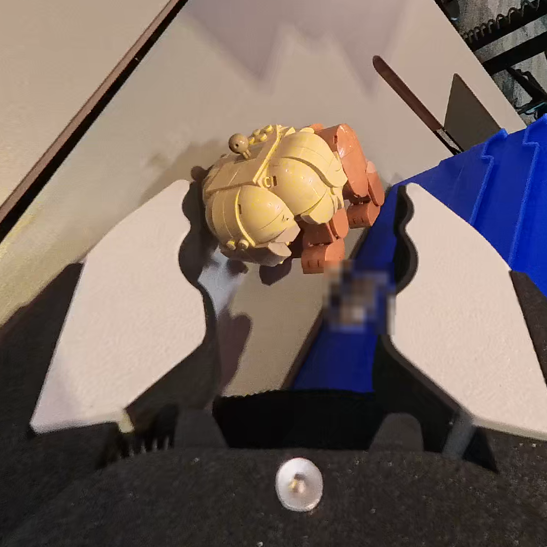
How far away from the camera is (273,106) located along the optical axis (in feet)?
0.879

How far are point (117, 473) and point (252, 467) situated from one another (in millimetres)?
17

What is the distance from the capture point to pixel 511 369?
0.230 feet

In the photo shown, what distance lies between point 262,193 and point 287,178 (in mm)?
13

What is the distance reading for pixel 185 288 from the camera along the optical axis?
0.283 feet

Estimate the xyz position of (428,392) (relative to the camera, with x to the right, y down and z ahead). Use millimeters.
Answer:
(26, 19, 69)

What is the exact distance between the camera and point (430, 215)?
0.346 ft

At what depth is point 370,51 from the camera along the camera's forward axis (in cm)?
33.8

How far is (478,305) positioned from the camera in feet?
0.265

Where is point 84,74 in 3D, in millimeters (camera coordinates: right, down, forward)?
(-63, -68, 128)

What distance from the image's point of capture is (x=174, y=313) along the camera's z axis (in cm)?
8.2

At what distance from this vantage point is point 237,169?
19.2cm

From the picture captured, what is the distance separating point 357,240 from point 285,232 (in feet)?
0.453

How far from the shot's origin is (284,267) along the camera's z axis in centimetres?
26.6

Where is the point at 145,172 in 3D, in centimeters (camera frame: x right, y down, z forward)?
(-6.9, -5.8, 21.5)
